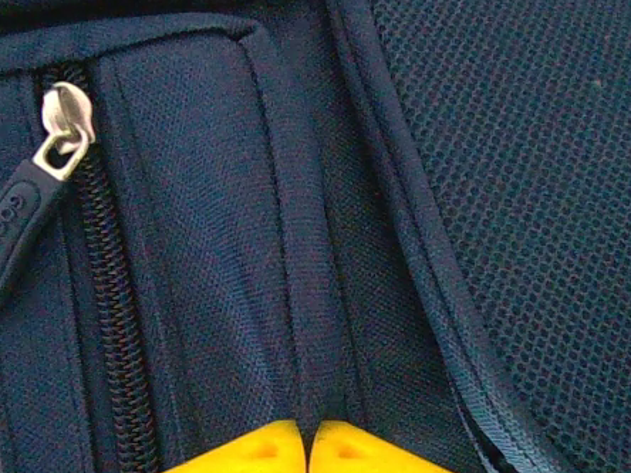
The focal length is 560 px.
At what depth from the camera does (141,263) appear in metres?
0.11

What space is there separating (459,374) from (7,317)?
0.298ft

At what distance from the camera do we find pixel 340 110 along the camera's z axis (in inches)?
5.07

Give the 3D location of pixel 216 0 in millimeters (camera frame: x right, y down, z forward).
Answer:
(-24, -56, 132)

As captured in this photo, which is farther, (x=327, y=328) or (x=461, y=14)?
(x=461, y=14)

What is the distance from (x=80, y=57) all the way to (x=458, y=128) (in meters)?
0.08

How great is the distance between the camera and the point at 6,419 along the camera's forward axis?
0.11 metres

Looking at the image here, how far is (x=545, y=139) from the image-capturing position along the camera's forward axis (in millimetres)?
120

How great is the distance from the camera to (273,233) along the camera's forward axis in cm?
11.0

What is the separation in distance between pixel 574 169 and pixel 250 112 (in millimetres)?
70

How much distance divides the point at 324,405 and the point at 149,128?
67mm

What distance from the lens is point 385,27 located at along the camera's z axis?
12.2cm

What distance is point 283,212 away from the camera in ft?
0.36

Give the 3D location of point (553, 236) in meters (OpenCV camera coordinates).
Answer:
(0.049, 0.000, 0.115)

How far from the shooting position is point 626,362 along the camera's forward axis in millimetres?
113

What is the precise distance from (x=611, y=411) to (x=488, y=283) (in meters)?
0.03

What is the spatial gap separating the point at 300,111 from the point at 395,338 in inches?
2.08

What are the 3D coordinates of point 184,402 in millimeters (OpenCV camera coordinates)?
(-26, 32, 107)

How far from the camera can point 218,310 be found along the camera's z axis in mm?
109
